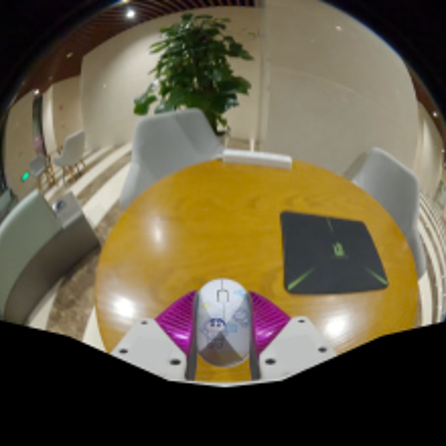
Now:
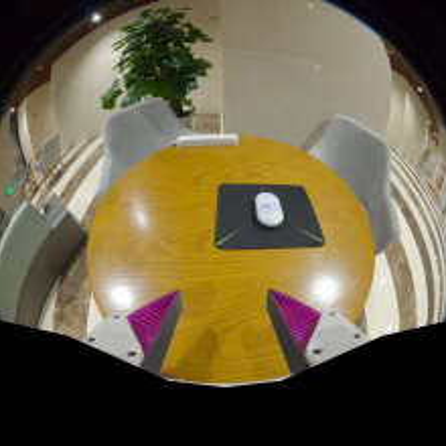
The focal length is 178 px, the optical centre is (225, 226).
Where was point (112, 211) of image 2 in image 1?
[139, 224]
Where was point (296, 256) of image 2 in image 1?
[367, 301]
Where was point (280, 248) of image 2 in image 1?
[354, 292]
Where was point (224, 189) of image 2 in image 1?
[287, 218]
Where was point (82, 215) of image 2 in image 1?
[97, 221]
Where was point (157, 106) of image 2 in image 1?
[194, 117]
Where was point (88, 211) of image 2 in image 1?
[104, 218]
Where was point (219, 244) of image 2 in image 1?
[291, 287]
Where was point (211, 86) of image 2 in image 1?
[244, 109]
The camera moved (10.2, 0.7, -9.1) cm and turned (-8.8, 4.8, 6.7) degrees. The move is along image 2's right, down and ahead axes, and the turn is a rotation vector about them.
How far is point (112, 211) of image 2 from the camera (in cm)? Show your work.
Match in image 1: (139, 224)
Lens distortion: too large to triangulate
Estimated depth ≈ 43.3 cm
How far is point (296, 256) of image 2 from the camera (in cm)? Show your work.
Match in image 1: (367, 301)
Lens distortion: too large to triangulate
Estimated depth ≈ 34.6 cm
